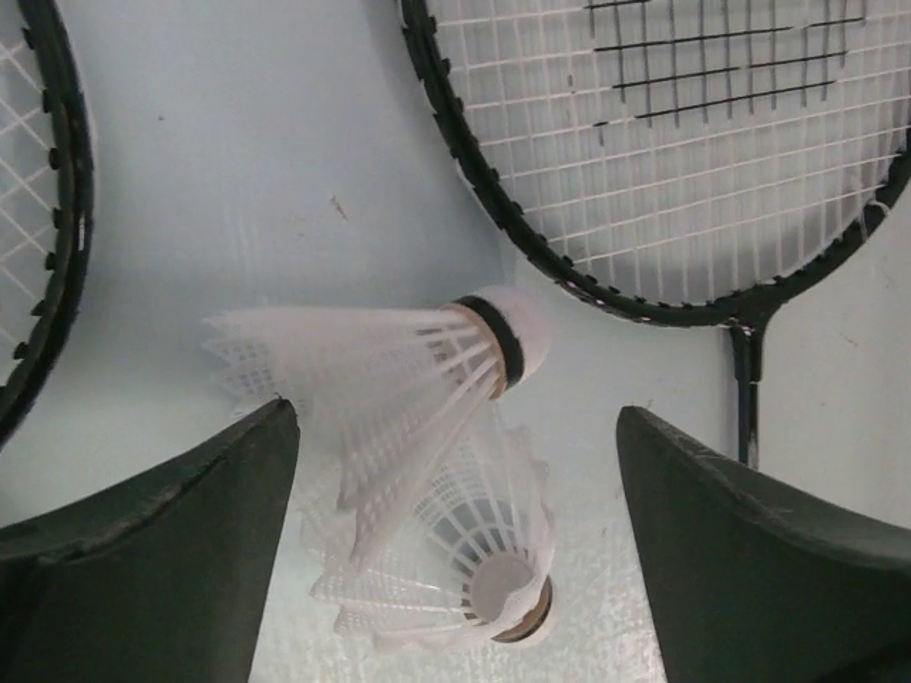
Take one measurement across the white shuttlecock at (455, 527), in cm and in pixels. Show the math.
Physical size ~ 7.2 cm
Endpoints: (302, 535), (552, 523)
Apparent size = sqrt((552 - 302)**2 + (535 - 523)**2) = 250 px
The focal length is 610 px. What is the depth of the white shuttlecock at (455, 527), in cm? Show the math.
Distance from the camera = focal length * physical size / apparent size = 610 * 7.2 / 250 = 17.6 cm
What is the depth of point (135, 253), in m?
0.13
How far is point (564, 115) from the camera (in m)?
0.16
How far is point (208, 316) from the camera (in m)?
0.14
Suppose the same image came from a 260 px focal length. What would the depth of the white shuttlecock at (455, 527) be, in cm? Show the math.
Distance from the camera = focal length * physical size / apparent size = 260 * 7.2 / 250 = 7.5 cm
